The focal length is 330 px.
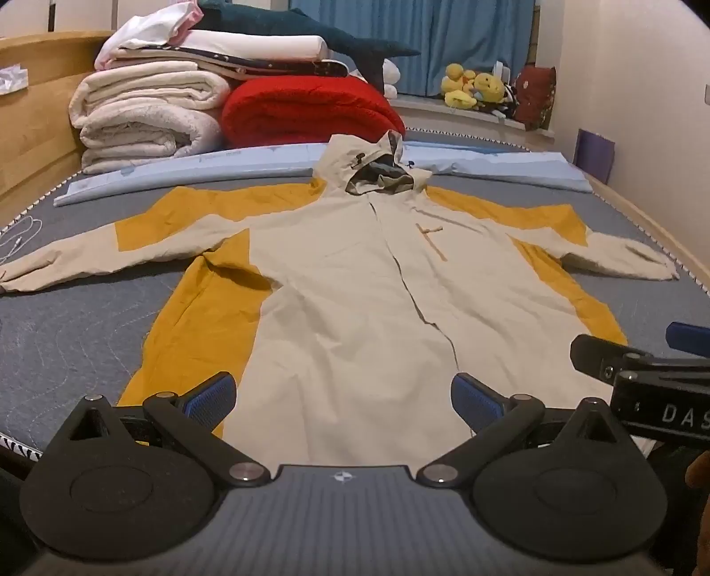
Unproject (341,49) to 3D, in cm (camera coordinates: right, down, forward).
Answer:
(-1.8, -86.6, 92.1)

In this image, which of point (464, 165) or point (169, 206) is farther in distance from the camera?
point (464, 165)

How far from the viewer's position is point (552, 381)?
295 millimetres

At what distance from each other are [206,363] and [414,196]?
0.521m

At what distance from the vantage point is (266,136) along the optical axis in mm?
888

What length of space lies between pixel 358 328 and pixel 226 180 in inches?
24.64

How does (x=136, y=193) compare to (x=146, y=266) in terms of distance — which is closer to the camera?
(x=146, y=266)

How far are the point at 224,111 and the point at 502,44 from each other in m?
1.944

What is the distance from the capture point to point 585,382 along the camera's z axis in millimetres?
290

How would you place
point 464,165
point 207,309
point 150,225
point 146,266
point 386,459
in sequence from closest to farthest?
point 386,459, point 207,309, point 146,266, point 150,225, point 464,165

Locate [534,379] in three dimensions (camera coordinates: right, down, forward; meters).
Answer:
(0.194, 0.087, 0.291)

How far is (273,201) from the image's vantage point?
23.99 inches

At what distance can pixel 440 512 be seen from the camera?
47 mm

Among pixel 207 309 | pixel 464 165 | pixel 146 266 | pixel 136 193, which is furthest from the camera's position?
pixel 464 165

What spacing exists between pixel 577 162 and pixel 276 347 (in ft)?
5.346

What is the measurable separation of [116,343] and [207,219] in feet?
0.858

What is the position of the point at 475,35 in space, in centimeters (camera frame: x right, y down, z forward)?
(85.1, -172.3, 154.1)

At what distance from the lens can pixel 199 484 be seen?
0.051 metres

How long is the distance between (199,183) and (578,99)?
1.788 metres

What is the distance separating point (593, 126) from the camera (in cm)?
117.8

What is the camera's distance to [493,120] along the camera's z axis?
1.321 metres

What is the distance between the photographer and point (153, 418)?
2.86 inches

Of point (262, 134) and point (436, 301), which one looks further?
point (262, 134)
